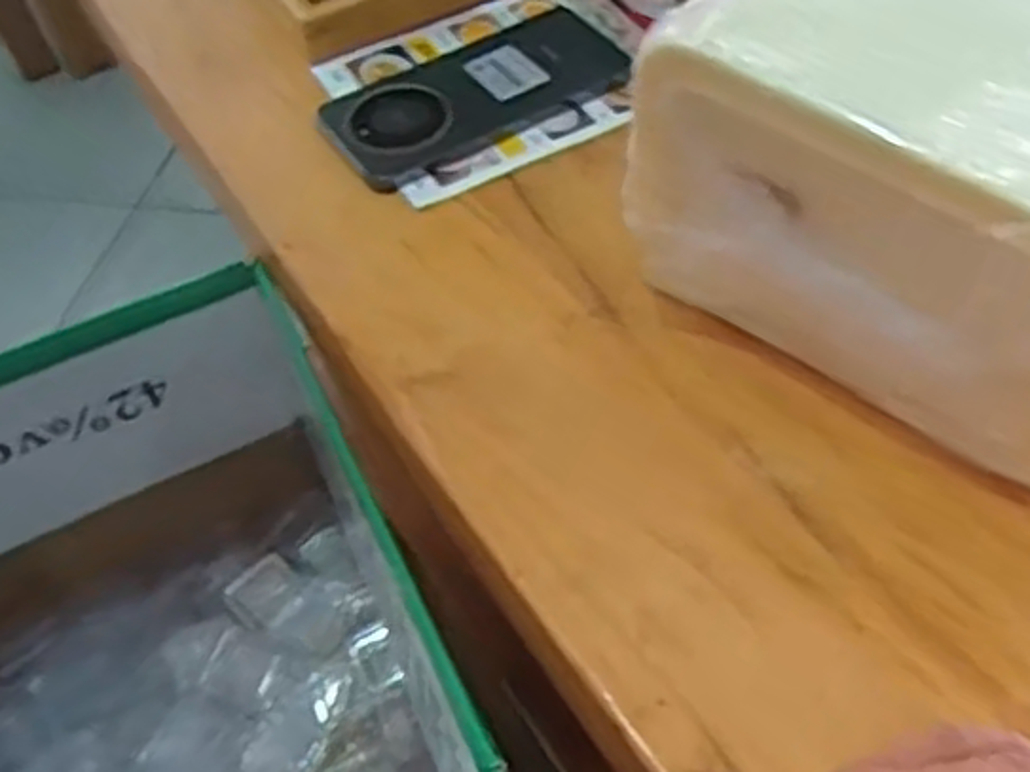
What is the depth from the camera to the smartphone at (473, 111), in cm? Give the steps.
Edges: (342, 155), (613, 42)
Real size across the view ≈ 15.5 cm
Size in pixels = √((613 - 342)² + (155 - 42)²) = 294 px
Focal length ≈ 1110 px
Distance from the camera = focal length · real size / size in pixels = 1110 · 15.5 / 294 = 58.5 cm
